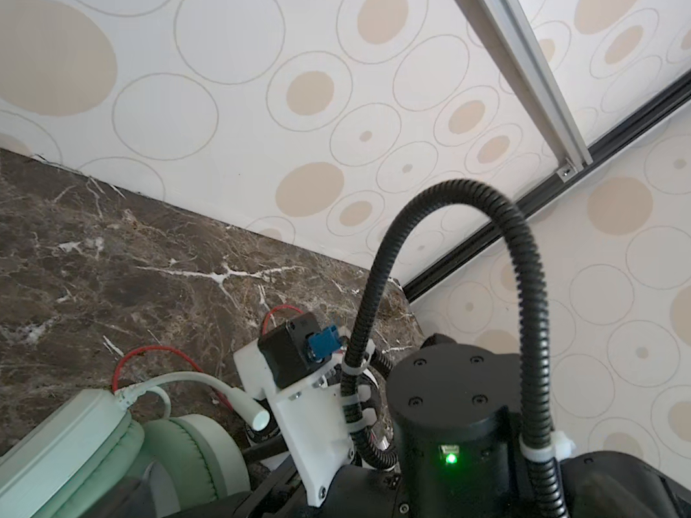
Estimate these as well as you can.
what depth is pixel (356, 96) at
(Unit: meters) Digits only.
0.534
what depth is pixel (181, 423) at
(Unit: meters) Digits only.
0.296
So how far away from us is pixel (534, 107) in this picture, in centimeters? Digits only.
65.6
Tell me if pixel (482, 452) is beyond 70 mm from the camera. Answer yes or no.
yes
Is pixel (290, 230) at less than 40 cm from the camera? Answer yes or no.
no
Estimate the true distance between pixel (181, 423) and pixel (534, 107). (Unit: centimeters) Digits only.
62.7
